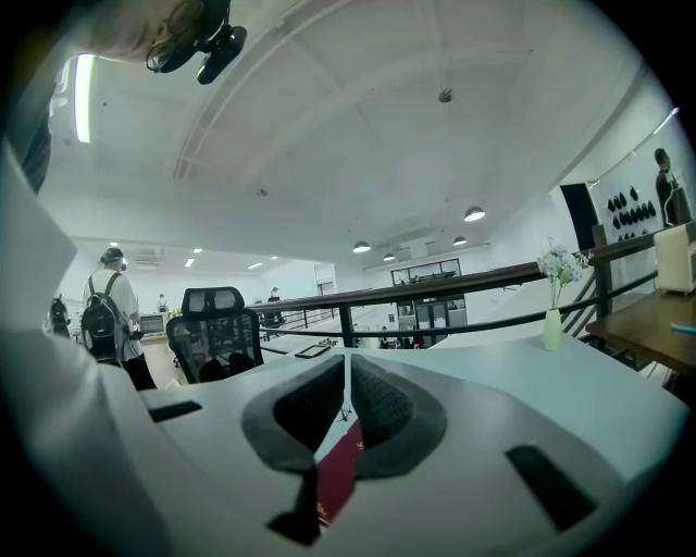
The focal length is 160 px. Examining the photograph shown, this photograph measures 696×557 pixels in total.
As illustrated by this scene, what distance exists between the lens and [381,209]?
430.2 cm

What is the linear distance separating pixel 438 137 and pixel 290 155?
2626 millimetres

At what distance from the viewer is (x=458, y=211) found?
442.5cm

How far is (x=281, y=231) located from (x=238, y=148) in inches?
76.80

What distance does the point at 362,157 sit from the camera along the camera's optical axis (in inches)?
104.60

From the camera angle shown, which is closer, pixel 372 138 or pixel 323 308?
pixel 323 308

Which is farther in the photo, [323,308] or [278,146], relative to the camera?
[278,146]

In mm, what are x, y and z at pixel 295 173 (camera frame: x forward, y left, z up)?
(2803, 1017, 1965)

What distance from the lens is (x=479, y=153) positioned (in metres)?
2.334

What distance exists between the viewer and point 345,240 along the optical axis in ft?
18.107

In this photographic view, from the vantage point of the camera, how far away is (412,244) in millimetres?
5633

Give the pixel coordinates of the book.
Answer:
(337,479)

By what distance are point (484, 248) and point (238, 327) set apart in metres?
7.546

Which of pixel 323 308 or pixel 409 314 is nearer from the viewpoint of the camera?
pixel 323 308

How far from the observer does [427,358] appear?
51.0 cm

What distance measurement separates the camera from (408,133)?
2.164 metres

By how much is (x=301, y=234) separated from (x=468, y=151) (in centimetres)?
421.0

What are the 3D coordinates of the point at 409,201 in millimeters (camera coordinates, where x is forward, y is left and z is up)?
(4024, -1647, 1957)
